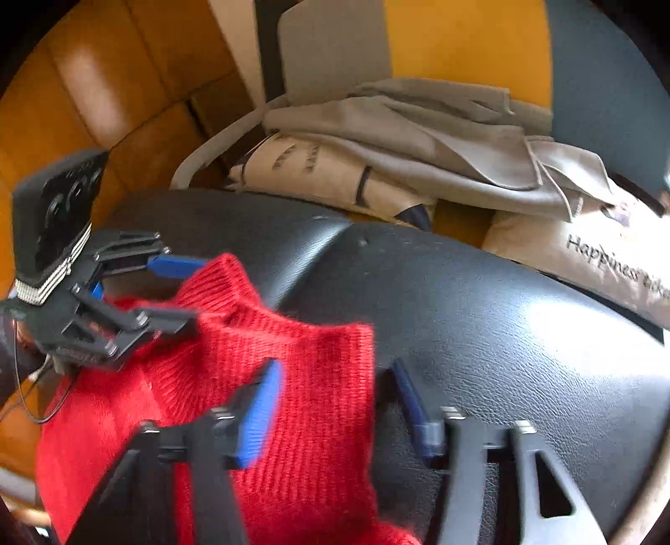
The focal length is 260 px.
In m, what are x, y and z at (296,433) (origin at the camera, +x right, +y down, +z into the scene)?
(-0.018, 0.066, 0.106)

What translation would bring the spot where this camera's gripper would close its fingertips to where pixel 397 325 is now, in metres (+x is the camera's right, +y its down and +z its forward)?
(0.035, -0.017, 0.016)

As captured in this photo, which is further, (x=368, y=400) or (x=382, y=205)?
(x=382, y=205)

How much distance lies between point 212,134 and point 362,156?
0.907 m

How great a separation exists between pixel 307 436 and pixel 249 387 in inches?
1.54

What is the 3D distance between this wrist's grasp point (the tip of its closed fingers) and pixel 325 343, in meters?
0.012

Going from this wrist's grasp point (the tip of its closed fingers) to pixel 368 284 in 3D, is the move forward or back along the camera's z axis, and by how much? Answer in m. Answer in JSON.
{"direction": "forward", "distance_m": 0.037}

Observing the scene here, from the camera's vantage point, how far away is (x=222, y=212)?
26.3 centimetres

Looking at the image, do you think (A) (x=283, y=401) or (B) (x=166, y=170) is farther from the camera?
(B) (x=166, y=170)

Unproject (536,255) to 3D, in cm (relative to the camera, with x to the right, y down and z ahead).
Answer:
(28.5, -5.1, 27.7)

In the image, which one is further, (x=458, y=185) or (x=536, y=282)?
(x=458, y=185)

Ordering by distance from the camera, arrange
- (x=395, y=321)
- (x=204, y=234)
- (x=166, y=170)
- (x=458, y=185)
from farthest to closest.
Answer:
(x=166, y=170) → (x=458, y=185) → (x=204, y=234) → (x=395, y=321)

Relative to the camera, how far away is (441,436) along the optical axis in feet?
0.213

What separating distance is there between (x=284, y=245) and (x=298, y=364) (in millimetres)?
110

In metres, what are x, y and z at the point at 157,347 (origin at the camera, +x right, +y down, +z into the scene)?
(-0.121, 0.039, 0.143)

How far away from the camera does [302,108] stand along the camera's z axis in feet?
1.774

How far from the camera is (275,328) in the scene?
0.139 metres

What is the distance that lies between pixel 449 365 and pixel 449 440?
0.219 feet

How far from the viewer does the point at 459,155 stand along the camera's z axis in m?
0.326

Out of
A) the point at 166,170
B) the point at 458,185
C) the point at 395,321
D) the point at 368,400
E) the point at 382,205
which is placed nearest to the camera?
the point at 368,400

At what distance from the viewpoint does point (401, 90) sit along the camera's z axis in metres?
0.415

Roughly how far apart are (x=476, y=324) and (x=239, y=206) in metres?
0.256

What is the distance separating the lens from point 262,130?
0.642 meters

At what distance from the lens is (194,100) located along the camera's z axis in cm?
74.7

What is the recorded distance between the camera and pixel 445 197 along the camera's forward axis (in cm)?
35.3

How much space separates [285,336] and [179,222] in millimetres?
261

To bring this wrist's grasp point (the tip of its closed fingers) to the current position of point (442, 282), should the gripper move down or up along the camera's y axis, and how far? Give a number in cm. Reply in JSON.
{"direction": "up", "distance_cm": 4.2}
